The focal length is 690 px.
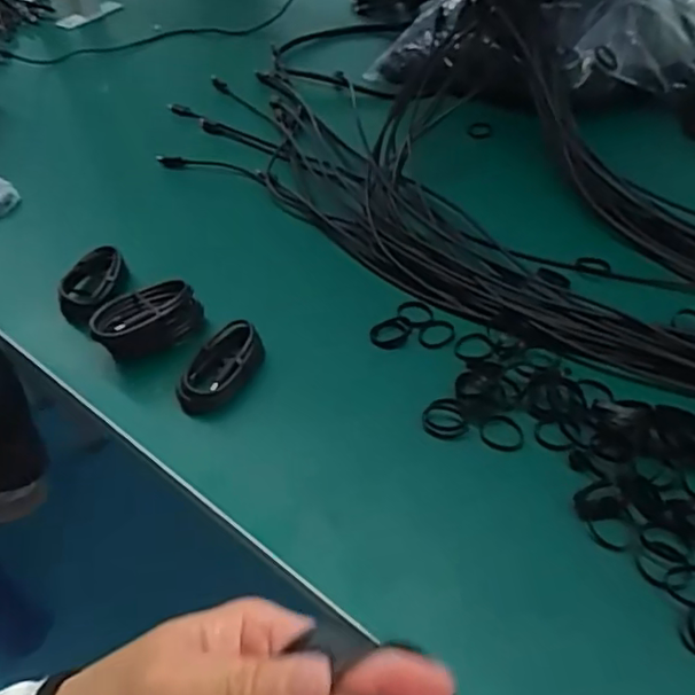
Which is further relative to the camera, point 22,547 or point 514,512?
point 22,547

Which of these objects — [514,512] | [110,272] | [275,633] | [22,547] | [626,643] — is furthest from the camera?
[22,547]

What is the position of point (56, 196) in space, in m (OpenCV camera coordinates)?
(-0.307, -0.159, 0.725)

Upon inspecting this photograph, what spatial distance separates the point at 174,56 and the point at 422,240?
0.533 metres

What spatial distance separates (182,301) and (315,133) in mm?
305

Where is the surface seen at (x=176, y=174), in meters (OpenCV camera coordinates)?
(-0.175, -0.177, 0.700)

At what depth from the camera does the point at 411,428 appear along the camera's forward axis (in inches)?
17.33

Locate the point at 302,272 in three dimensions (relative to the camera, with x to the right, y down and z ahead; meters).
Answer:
(-0.038, -0.063, 0.569)

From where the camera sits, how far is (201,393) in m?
0.458

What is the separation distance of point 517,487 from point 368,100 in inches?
20.21

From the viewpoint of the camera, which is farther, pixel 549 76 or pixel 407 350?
pixel 549 76

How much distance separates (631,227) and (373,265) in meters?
0.210

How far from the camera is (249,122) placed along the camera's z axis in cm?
73.8

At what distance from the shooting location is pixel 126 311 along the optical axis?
1.625 ft

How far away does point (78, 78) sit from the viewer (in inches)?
34.04

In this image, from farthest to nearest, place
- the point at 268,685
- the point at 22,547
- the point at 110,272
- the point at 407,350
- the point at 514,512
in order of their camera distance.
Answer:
the point at 22,547 → the point at 110,272 → the point at 407,350 → the point at 514,512 → the point at 268,685

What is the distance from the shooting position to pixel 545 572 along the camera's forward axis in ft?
1.231

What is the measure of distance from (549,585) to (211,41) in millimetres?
805

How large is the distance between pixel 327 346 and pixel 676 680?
291mm

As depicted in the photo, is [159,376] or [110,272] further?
[110,272]

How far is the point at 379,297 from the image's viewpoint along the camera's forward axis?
1.717 feet

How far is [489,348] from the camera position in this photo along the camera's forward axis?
0.477 metres

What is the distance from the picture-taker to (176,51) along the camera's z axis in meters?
0.904
